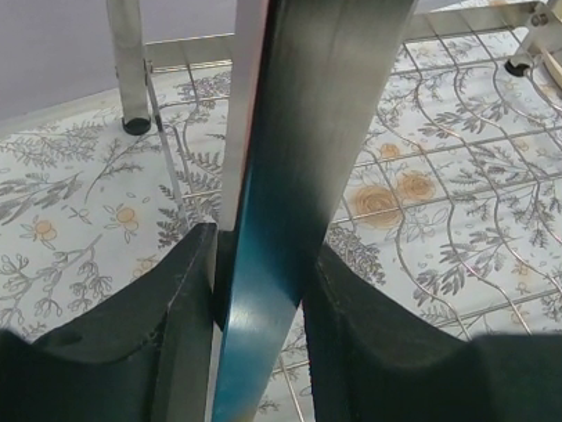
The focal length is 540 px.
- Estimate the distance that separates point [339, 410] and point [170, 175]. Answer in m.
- ~0.369 m
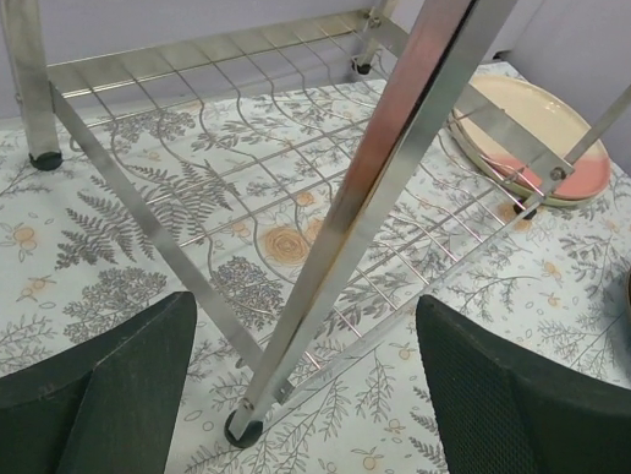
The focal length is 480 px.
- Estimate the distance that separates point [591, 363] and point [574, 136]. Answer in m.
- ~0.333 m
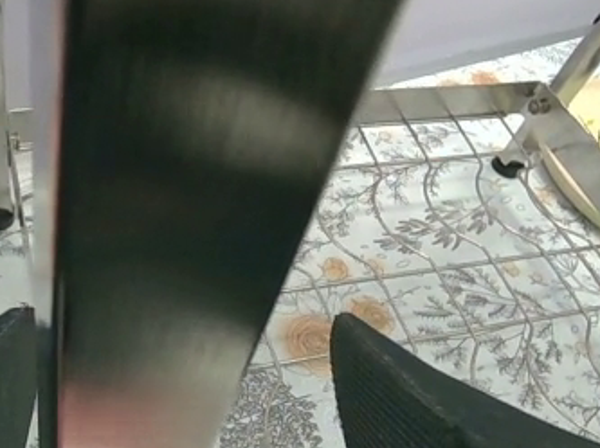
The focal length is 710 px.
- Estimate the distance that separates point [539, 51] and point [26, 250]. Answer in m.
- ~0.515 m
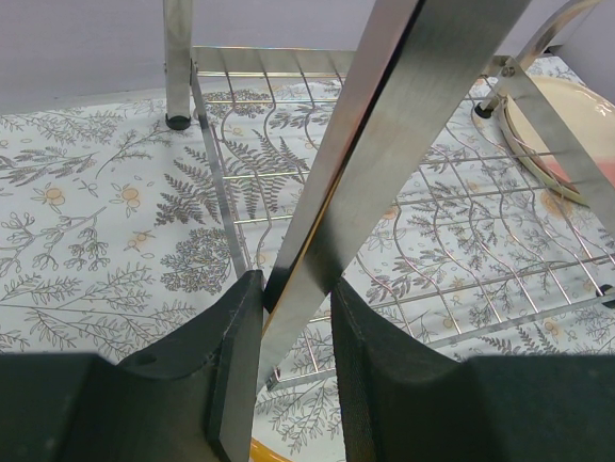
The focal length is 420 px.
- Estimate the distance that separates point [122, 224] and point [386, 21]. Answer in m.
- ~0.313 m
